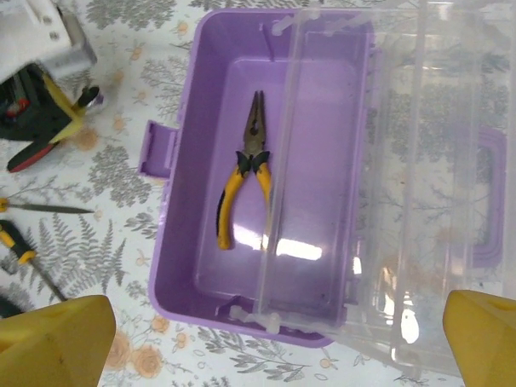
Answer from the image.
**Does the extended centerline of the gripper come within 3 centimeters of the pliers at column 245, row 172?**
No.

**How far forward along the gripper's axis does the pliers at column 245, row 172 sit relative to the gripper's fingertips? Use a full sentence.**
The axial distance from the jaws to the pliers at column 245, row 172 is 0.23 meters.

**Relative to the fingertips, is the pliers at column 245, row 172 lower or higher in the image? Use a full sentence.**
The pliers at column 245, row 172 is higher in the image.

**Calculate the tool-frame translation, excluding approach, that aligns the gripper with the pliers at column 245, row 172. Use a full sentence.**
Aligning the claw with the pliers at column 245, row 172 in the gripper's frame takes 0.03 meters left and 0.06 meters down.

